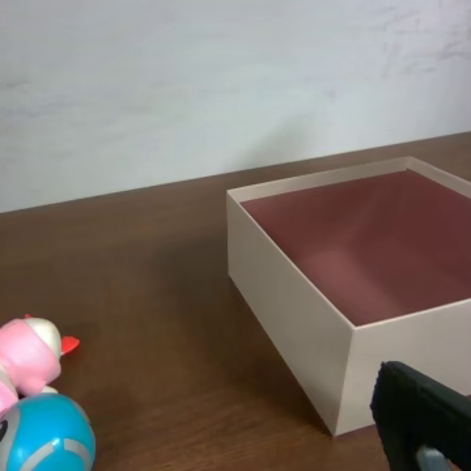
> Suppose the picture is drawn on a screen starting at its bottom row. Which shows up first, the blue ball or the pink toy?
the blue ball
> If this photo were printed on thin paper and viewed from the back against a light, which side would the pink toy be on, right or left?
right
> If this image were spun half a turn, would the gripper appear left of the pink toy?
yes
